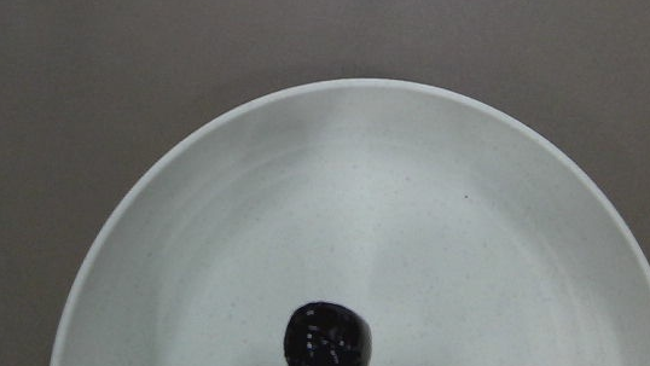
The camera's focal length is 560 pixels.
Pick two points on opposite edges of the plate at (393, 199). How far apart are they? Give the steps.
Physical size ≈ 17.3 cm
Edge pixels: (98, 236), (631, 236)
Size in the image = 631 − 98 = 533 px
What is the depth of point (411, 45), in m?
0.224
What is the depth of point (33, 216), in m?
0.200
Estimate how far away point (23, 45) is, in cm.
21.2
